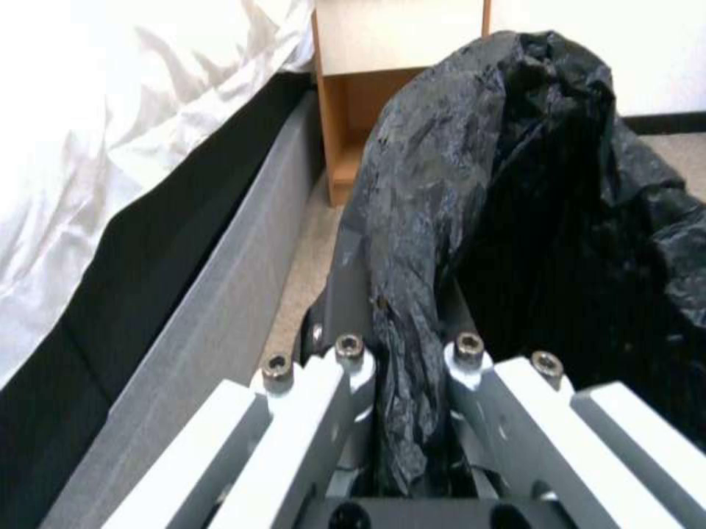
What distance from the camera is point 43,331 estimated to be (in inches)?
10.02

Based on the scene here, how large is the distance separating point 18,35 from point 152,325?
0.918 ft

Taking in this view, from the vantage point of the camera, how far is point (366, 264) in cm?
11.4

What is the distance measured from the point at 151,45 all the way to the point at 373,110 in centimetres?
91.1

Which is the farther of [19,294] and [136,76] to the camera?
[136,76]

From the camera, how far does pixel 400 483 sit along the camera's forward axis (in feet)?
0.28

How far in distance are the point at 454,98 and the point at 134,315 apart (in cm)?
42.9

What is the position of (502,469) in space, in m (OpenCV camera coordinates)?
(0.034, 0.035, 0.081)

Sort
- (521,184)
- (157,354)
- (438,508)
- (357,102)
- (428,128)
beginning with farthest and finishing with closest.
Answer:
1. (357,102)
2. (157,354)
3. (521,184)
4. (428,128)
5. (438,508)

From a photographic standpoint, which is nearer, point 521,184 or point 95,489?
point 521,184

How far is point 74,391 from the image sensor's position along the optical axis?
0.35 meters

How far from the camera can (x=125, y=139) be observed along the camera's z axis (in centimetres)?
33.7

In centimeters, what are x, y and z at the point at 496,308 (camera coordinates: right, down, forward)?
(8.5, 2.1, 21.1)

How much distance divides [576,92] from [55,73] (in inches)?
13.42

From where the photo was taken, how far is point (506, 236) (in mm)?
188

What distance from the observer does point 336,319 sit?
10.1 centimetres

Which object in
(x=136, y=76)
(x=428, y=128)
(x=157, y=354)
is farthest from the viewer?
(x=157, y=354)

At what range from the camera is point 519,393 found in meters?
0.07

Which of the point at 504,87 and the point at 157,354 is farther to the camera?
the point at 157,354

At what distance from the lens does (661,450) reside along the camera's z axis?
2.55 inches

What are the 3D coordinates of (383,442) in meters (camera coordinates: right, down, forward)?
(0.008, 0.034, 0.089)

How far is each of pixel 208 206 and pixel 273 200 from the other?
0.17m
